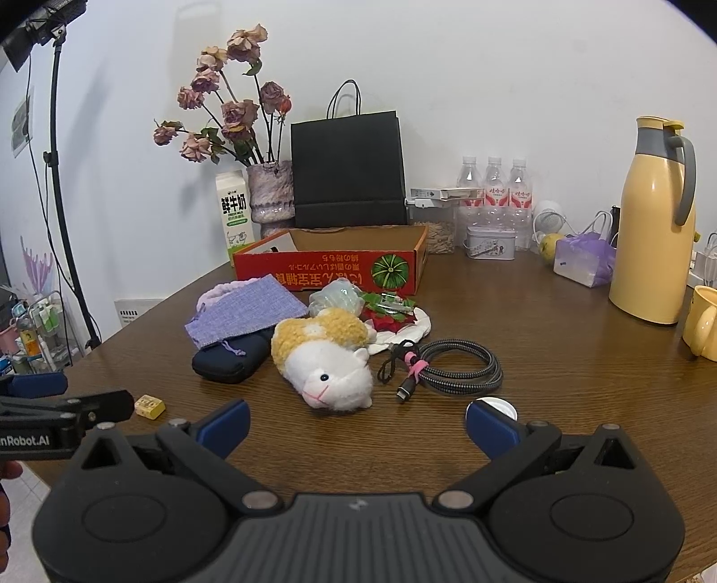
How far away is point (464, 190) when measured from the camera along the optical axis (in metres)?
0.632

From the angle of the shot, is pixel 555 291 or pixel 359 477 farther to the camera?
pixel 555 291

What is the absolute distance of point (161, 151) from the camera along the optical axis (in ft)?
2.775

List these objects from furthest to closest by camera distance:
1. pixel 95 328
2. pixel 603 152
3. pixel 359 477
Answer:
pixel 95 328
pixel 603 152
pixel 359 477

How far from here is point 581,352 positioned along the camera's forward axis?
0.323m

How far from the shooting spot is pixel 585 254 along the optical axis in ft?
1.609

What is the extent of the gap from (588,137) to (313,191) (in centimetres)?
71.1

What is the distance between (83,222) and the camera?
3.386 feet

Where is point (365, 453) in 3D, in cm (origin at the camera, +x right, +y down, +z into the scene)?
(0.4, 9.7, 23.6)

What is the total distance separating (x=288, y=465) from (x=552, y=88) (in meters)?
0.923

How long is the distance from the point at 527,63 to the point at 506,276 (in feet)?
1.854

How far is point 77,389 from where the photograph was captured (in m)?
0.323

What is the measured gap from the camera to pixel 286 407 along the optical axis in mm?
291

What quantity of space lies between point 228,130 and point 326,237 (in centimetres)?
33.7

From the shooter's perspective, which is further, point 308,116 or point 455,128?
point 308,116

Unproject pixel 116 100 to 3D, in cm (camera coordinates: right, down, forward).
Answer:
(-90.1, -82.7, 76.8)

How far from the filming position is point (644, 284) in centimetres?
35.4

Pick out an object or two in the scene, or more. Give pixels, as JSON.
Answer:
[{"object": "coiled braided cable", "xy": [448, 366]}]
